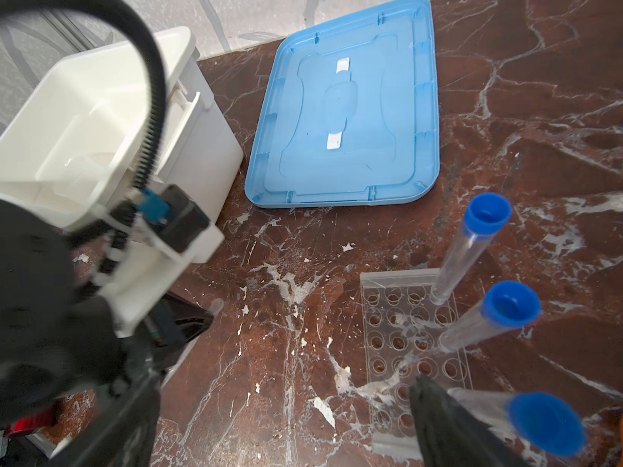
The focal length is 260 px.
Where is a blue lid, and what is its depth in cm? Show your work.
Pixel: (347, 144)
Endpoints: (262, 106), (437, 100)
Apparent size = sqrt((437 - 262)^2 + (106 - 100)^2) = 175 px
Actual size: about 25.5 cm
Depth = focal length * actual size / apparent size = 260 * 25.5 / 175 = 37.9 cm
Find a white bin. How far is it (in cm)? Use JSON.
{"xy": [58, 164], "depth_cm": 44.0}
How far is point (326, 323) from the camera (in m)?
0.28
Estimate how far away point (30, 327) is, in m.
0.09
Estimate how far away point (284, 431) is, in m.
0.26
